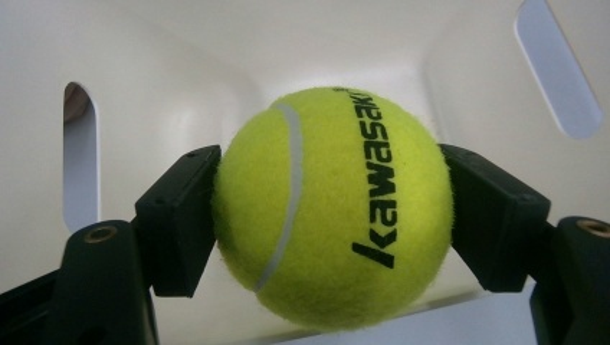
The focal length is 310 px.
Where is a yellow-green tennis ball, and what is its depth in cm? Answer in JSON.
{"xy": [333, 201], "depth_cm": 6.9}
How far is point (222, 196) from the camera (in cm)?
8.4
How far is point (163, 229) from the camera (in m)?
0.07
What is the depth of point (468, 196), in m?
0.08
